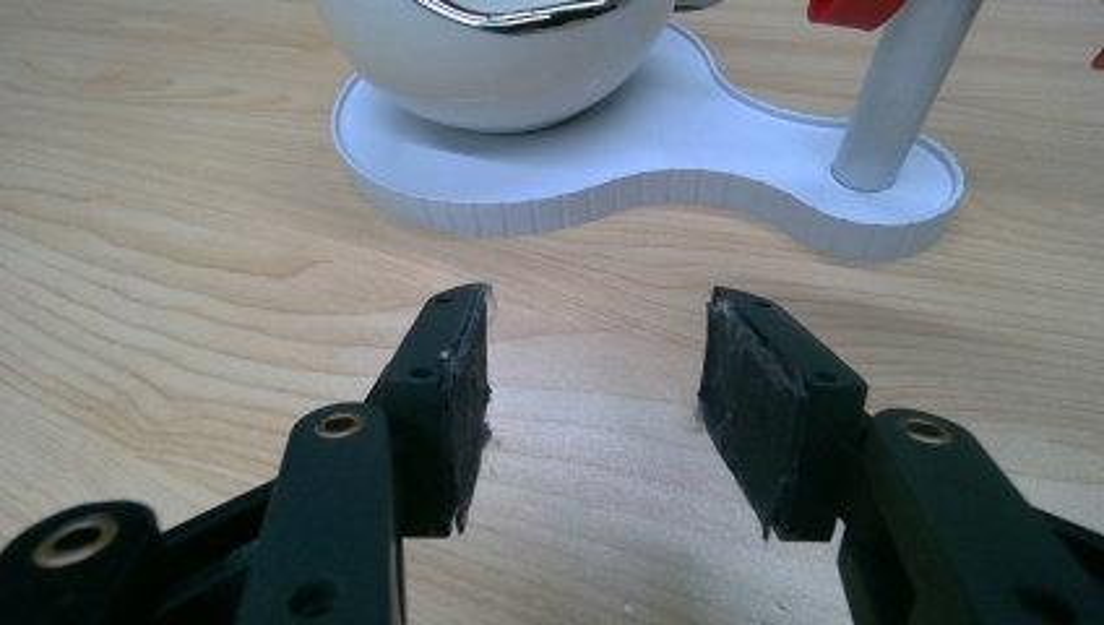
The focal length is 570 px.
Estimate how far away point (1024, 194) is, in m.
0.19
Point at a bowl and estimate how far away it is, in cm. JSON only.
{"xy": [493, 66], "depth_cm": 17.4}
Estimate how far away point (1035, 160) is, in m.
0.20
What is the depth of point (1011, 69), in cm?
24.1
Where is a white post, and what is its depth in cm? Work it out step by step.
Position in the image: (925, 42)
Edge pixels: (867, 71), (931, 102)
Span in the image = √((931 − 867)² + (102 − 71)²) = 71 px
Actual span ≈ 2.0 cm
Depth = focal length × actual span / span in the image = 570 × 2.0 / 71 = 16.1 cm
